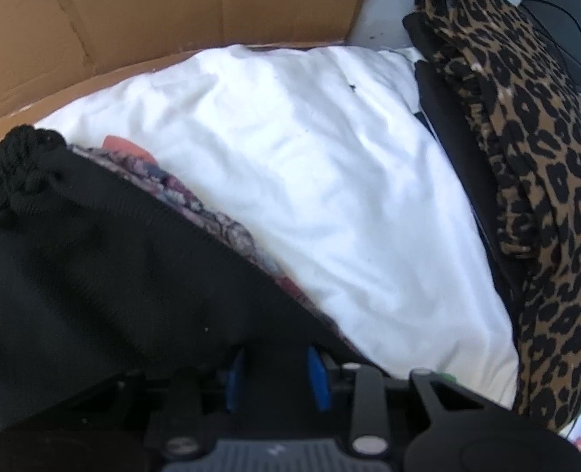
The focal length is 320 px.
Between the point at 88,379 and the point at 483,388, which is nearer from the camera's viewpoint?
the point at 88,379

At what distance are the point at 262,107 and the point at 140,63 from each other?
0.437ft

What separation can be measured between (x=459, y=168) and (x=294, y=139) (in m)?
0.105

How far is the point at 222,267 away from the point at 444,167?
14.9 cm

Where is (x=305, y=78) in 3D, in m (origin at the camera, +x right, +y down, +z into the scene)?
(0.010, -0.101, 0.189)

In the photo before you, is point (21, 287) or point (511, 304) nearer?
point (21, 287)

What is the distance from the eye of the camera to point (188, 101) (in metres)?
0.181

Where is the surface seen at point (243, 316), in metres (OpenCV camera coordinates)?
(-0.019, 0.032, 0.125)

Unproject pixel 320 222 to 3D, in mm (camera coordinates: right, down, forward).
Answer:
(16, -7, 169)

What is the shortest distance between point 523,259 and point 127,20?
30.4 centimetres

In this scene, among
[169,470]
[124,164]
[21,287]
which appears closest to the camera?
[169,470]

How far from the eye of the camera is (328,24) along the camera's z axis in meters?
0.223

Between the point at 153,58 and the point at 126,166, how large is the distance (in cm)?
14.1

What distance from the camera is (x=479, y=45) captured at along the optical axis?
5.62 inches

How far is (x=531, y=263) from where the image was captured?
0.142 meters

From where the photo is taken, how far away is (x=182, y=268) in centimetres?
12.7

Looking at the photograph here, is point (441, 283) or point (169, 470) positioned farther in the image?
point (441, 283)

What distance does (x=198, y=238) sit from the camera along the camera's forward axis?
0.130m

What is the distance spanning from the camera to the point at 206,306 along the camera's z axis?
12.5 cm

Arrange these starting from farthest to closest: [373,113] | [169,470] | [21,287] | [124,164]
[373,113]
[124,164]
[21,287]
[169,470]

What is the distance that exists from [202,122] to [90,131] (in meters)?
0.075

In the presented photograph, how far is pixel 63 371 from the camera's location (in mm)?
99

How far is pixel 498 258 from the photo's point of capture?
163mm
